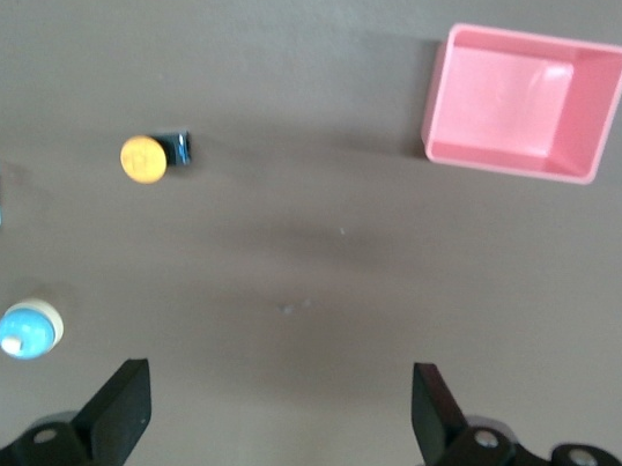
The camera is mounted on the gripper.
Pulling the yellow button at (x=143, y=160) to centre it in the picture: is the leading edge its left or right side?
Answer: right
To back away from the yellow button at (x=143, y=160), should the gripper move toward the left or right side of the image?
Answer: right
